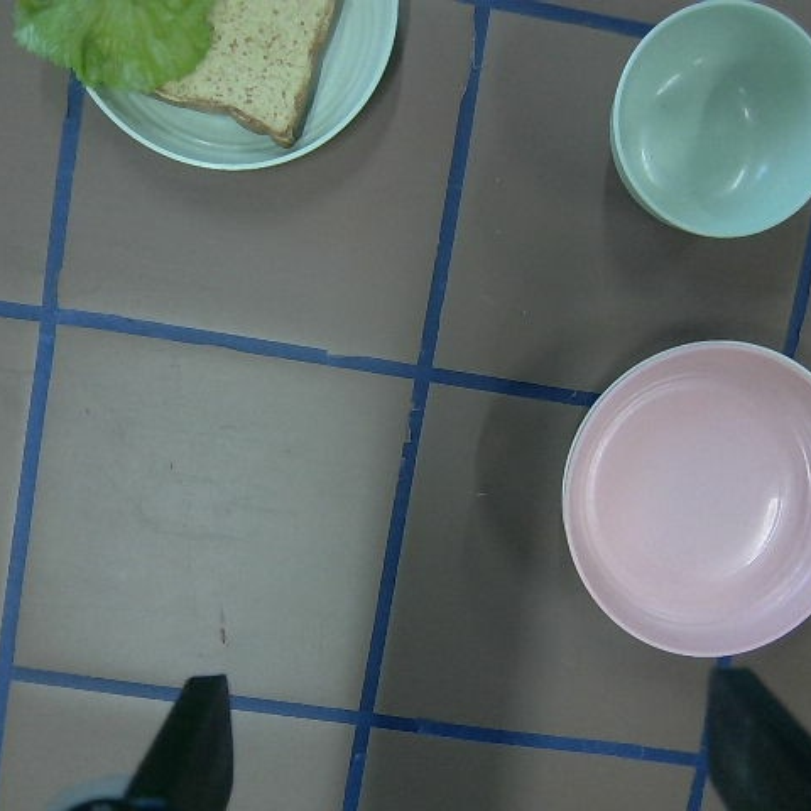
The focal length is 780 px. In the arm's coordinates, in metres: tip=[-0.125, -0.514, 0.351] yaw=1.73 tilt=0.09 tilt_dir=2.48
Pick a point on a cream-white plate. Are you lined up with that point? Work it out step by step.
Cream-white plate: at (201, 139)
Going straight down, the gripper lands at: (390, 467)
Offset right in the picture ≈ -0.114 m
Offset up in the picture ≈ 0.211 m
Picture right, in the arm's axes = (cos(yaw), sin(yaw)) = (cos(1.73), sin(1.73)) = (-0.159, 0.987)
Picture up, in the arm's axes = (-sin(yaw), cos(yaw)) = (-0.987, -0.159)
Move = offset right × picture right + offset up × picture up = -0.114 × (-0.159, 0.987) + 0.211 × (-0.987, -0.159) = (-0.190, -0.146) m
New position = tip + move = (-0.125, -0.514) + (-0.190, -0.146) = (-0.315, -0.660) m
Distance to move = √((-0.190)² + (-0.146)²) = 0.240 m
Lined up (within 0.02 m)? 0.240 ≥ 0.02, so no
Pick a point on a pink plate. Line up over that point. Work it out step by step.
Pink plate: at (715, 473)
Going straight down, the gripper lands at: (390, 467)
Offset right in the picture ≈ 0.219 m
Offset up in the picture ≈ -0.010 m
Picture right, in the arm's axes = (cos(yaw), sin(yaw)) = (cos(1.73), sin(1.73)) = (-0.159, 0.987)
Picture up, in the arm's axes = (-sin(yaw), cos(yaw)) = (-0.987, -0.159)
Move = offset right × picture right + offset up × picture up = 0.219 × (-0.159, 0.987) + (-0.010) × (-0.987, -0.159) = (-0.025, 0.218) m
New position = tip + move = (-0.125, -0.514) + (-0.025, 0.218) = (-0.150, -0.296) m
Distance to move = √((-0.025)² + 0.218²) = 0.219 m
Lined up before moving (within 0.02 m)? 0.219 ≥ 0.02, so no
